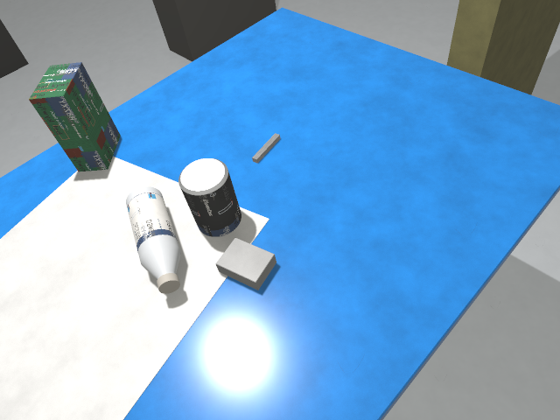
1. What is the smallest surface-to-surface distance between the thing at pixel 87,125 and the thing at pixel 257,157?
About 0.28 m.
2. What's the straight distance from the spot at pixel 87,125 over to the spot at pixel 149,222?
About 0.25 m.
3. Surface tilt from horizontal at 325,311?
About 0°.
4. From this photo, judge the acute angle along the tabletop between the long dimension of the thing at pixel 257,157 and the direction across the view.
About 56°.
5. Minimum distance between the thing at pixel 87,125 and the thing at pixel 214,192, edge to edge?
About 0.24 m.
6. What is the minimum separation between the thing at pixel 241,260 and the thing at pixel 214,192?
About 0.03 m.
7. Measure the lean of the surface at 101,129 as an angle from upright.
About 0°.
